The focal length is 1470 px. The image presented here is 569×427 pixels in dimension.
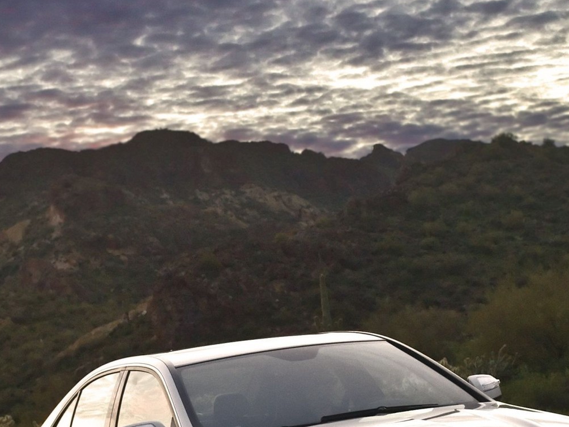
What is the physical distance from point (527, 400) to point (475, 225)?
101 feet

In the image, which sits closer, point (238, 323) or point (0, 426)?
point (0, 426)

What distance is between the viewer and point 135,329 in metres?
51.2

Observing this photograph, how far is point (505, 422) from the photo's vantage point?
7.27 m

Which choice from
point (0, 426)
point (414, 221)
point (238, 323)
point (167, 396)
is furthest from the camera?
point (414, 221)

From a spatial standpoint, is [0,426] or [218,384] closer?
[218,384]

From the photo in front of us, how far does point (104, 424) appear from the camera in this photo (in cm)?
854

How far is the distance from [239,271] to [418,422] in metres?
41.6

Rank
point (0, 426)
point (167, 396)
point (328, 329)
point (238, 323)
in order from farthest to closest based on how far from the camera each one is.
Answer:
point (238, 323) > point (328, 329) > point (0, 426) > point (167, 396)

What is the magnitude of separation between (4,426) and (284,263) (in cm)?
2593

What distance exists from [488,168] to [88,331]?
21.2 m

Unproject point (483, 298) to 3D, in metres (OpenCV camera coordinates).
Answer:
(6.36, 2.72, 46.83)

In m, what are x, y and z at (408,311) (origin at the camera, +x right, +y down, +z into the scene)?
(3.47, 2.75, 41.02)

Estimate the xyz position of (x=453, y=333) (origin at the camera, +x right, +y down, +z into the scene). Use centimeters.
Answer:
(466, 329, 4033)

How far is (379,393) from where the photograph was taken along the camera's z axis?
7973 millimetres

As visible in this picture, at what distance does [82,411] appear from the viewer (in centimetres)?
892

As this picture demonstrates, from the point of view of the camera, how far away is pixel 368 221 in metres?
57.5

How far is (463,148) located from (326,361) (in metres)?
64.2

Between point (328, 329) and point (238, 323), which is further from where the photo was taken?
point (238, 323)

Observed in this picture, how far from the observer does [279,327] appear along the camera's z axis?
149 feet

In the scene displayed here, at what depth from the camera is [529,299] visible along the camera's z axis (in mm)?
34353

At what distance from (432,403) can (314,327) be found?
36316 mm

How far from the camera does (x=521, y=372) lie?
30.6 meters
